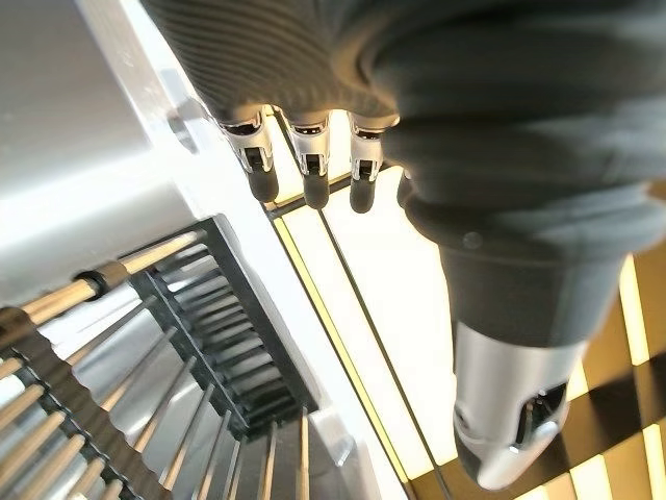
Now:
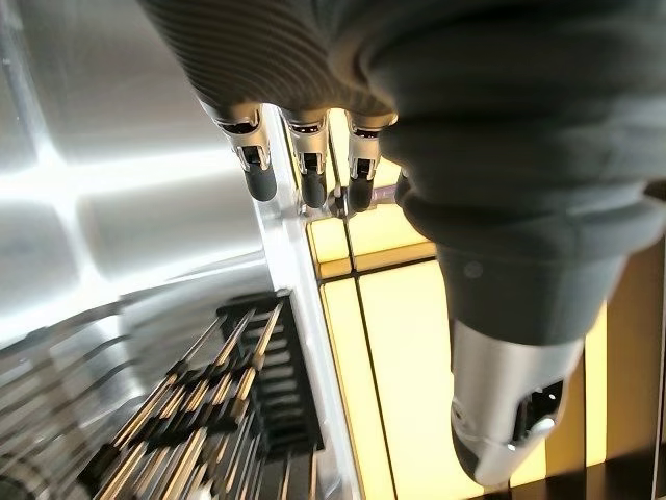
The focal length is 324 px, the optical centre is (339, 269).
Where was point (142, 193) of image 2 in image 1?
out of view
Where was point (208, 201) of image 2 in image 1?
[72, 123]
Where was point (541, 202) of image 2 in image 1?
on the gripper
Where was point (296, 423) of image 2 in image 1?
[275, 387]
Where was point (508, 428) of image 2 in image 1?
on the gripper
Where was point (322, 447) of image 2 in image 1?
[315, 408]
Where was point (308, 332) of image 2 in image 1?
[258, 271]
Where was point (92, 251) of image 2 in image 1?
out of view
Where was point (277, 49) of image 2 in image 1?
on the gripper
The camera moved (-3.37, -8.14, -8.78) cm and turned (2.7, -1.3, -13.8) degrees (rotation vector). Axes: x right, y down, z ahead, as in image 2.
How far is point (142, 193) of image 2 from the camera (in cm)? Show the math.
Same point in image 1: out of view, so can't triangulate
Depth ≈ 35.9 cm
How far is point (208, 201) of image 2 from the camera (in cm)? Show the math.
Same point in image 1: (72, 123)
Lens distortion: small
Without the rotation = (72, 123) rotated by (-2.7, 1.3, 13.8) degrees = (129, 87)
Shift in y = 87 − 201 = -114 px
Pixels from centre = 87 − 269 = -182 px
Depth = (focal length × move down − pixels from centre × move ahead) ÷ shift = (324 × (-8.14) − (-182) × (-8.78)) ÷ (-114) = (-2637.36 − 1597.96) ÷ (-114) = -4235.32 ÷ (-114) = 37.2 cm
